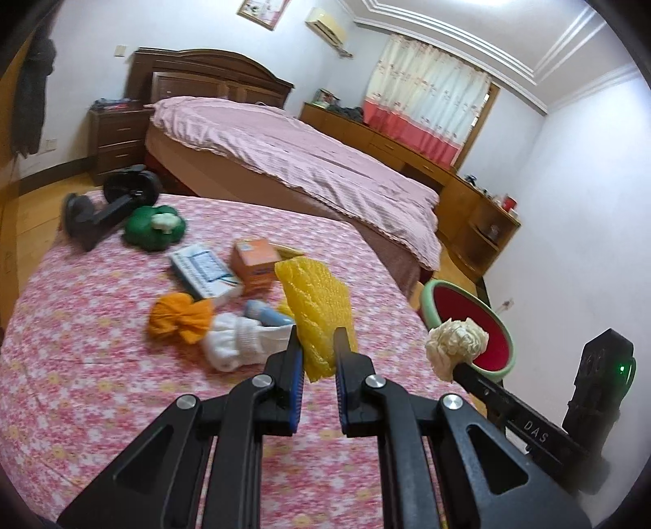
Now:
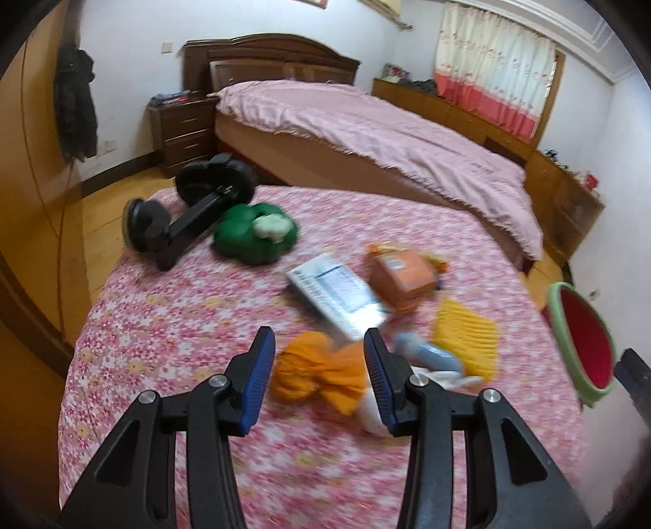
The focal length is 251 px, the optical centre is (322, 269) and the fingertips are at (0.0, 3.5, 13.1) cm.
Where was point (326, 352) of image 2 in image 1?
[186, 304]
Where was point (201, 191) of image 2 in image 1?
[119, 193]
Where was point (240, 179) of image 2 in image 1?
[149, 186]
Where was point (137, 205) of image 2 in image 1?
[72, 199]
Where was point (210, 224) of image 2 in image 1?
[122, 218]
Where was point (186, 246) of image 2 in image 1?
[103, 234]
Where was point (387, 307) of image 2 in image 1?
[238, 281]
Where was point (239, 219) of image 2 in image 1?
[142, 215]
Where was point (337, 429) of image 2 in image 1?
[192, 366]
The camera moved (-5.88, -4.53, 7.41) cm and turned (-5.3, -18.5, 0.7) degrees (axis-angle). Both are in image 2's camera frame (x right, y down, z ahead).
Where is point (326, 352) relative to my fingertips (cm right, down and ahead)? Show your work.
Same point in image 1: (186, 304)
Lens distortion: large, but it mostly cancels out here
Without the rotation = (186, 304) rotated by (5.3, 18.5, -0.7) degrees = (279, 279)
Parallax in y = 279 - 352 = -73 px
Pixels from centre = 279 - 269 = 10 px
Depth = (focal length · move down - pixels from centre · move ahead) / parallax = (251 · (-4.53) - 10 · 7.41) / (-73) = (-1137.03 - 74.1) / (-73) = -1211.13 / (-73) = 16.6 cm
Right of the camera ≈ 0.3 cm
Down from the camera ≈ 5.7 cm
Offset = (right, down, depth) - fingertips = (0.3, 5.7, 16.6) - (0.0, 3.5, 13.1) = (0.3, 2.2, 3.5) cm
Is that point where the fingertips would close? no
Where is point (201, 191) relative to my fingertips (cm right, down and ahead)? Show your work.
Same point in image 1: (119, 193)
Lens distortion: too large to triangulate
Depth ≈ 27.5 cm
Right of the camera ≈ -15.1 cm
Down from the camera ≈ -9.6 cm
Offset = (right, down, depth) - fingertips = (-15.1, -9.6, 27.5) - (0.0, 3.5, 13.1) = (-15.1, -13.1, 14.4) cm
Is that point where the fingertips would close? no
